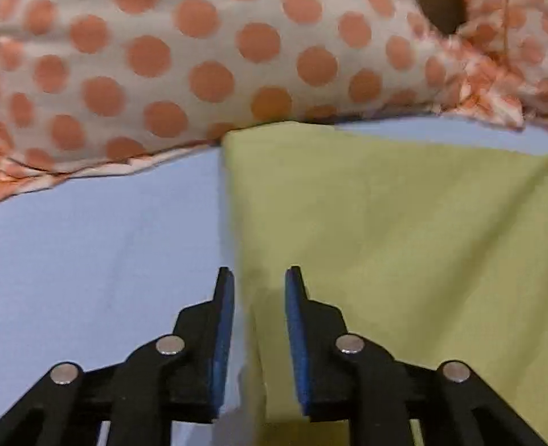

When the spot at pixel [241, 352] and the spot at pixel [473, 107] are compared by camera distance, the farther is the spot at pixel [473, 107].
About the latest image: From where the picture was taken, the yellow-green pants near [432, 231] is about 16.0 cm away.
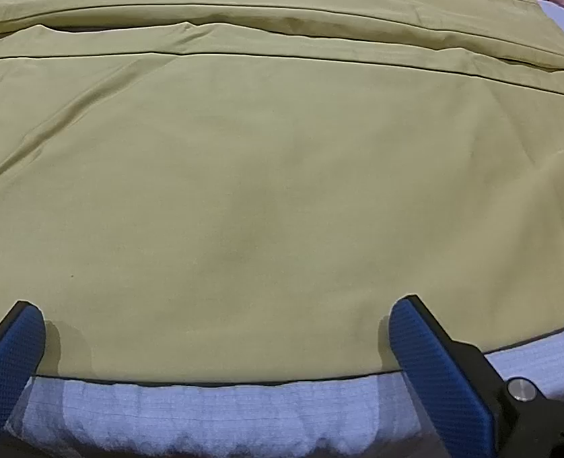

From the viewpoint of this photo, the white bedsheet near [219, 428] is 9.8 cm away.
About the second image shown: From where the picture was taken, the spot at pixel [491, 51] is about 24.0 cm away.
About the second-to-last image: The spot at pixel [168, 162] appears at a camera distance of 23.3 cm.
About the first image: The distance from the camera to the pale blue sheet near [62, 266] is 18.0 cm.
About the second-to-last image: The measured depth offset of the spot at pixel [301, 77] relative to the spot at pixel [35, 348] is 7.4 cm.
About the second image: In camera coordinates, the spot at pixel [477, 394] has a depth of 7.2 cm.
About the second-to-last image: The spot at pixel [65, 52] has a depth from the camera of 18.0 cm.
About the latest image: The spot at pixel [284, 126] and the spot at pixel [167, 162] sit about 5.2 cm from each other.
